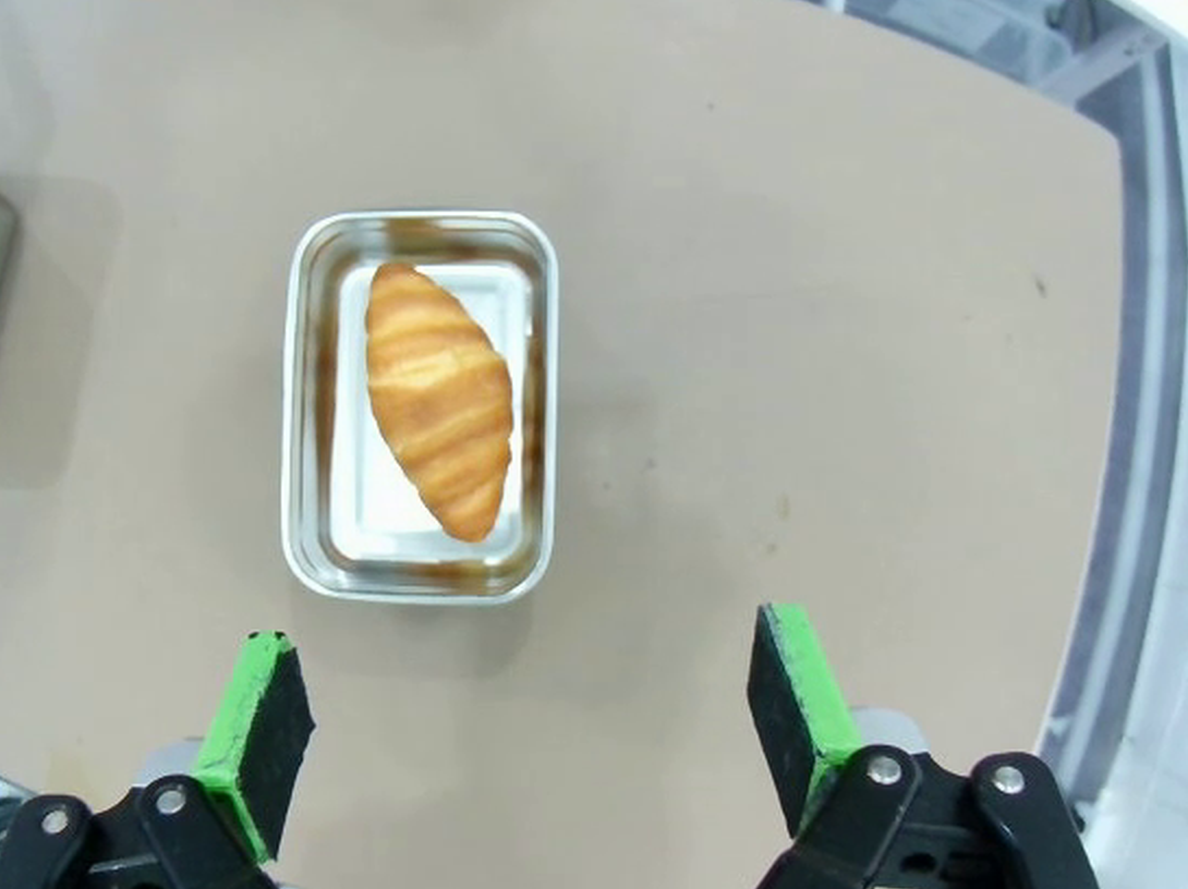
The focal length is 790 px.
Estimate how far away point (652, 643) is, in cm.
41.5
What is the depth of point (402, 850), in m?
0.416
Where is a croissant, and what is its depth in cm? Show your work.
Position in the image: (437, 373)
Endpoints: (439, 286), (439, 521)
Size in the image = 521 - 286 = 235 px
Physical size ≈ 11.8 cm
Depth = focal length × physical size / size in the image = 790 × 11.8 / 235 = 39.7 cm
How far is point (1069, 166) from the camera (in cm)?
41.5
